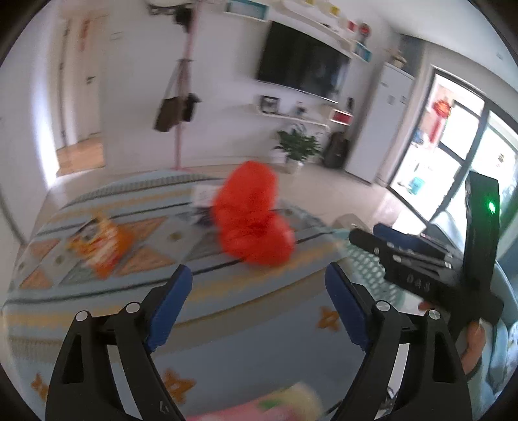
In this photo, the way the orange snack packet located at [98, 241] must go, left or right, to reach the patterned blue cloth located at [216, 310] is right.
The photo shows the orange snack packet located at [98, 241], relative to the crumpled red plastic bag located at [252, 217], on the left.
The way the patterned blue cloth located at [216, 310] must go, vertically in the frame, to land at the orange snack packet located at [98, 241] is up.
Sliding the patterned blue cloth located at [216, 310] over to the crumpled red plastic bag located at [252, 217] would move it in the image in this vertical direction: up.
